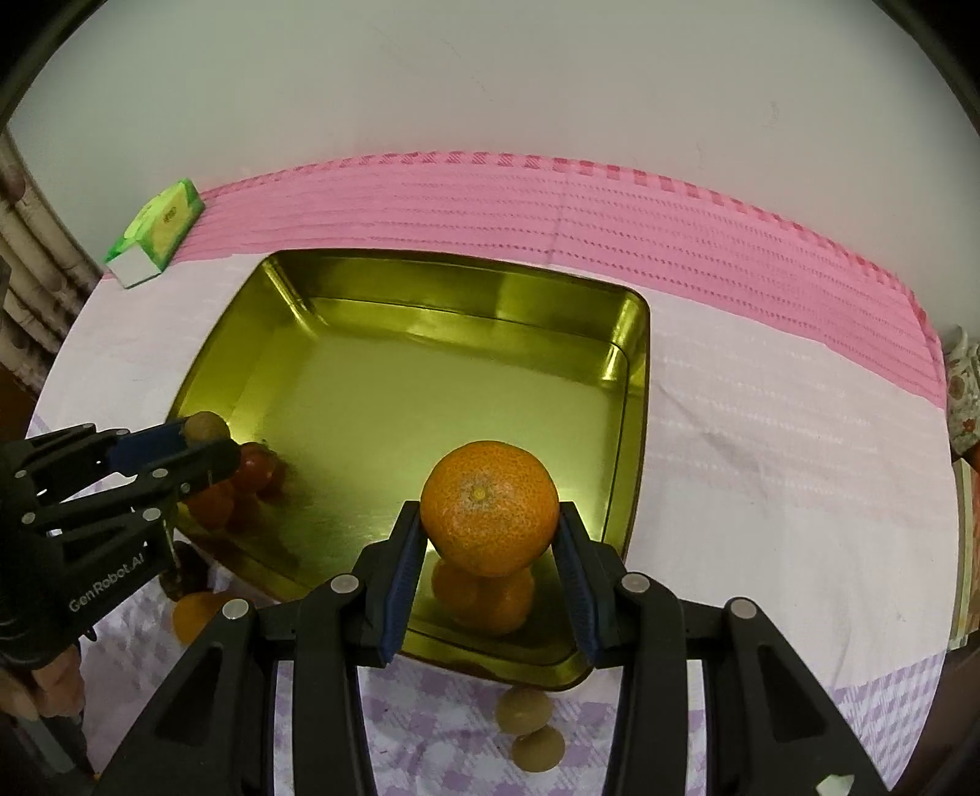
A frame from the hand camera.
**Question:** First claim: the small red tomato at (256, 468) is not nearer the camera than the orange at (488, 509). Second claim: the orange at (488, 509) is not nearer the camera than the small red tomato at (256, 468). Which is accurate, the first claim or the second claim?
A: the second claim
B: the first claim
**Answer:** B

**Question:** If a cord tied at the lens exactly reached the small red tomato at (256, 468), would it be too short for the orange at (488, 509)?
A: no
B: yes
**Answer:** A

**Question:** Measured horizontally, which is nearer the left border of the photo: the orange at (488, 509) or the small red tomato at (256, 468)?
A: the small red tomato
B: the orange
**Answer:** A

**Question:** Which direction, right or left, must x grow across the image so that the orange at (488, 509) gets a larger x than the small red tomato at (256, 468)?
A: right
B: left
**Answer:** A

